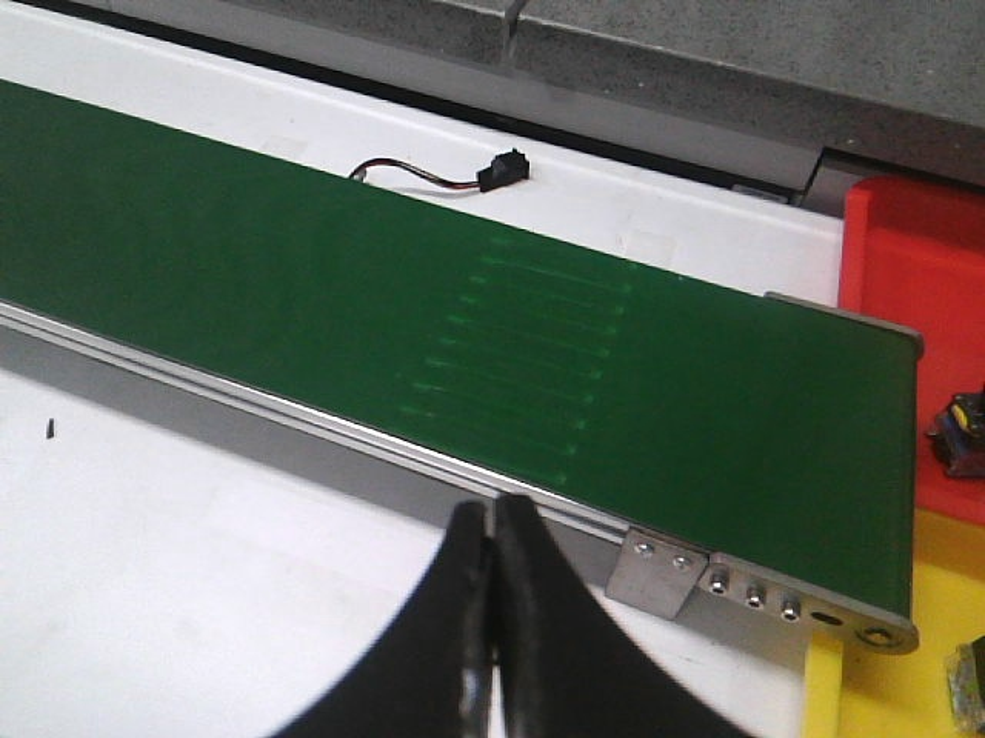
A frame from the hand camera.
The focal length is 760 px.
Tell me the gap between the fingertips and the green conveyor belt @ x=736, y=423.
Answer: Estimated at 250 mm.
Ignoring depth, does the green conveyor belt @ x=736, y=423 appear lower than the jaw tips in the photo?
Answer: No.
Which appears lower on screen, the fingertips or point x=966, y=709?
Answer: Point x=966, y=709 is lower in the image.
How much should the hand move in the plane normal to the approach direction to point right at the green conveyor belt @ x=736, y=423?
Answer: You'd move 107 mm to the right and 79 mm down.
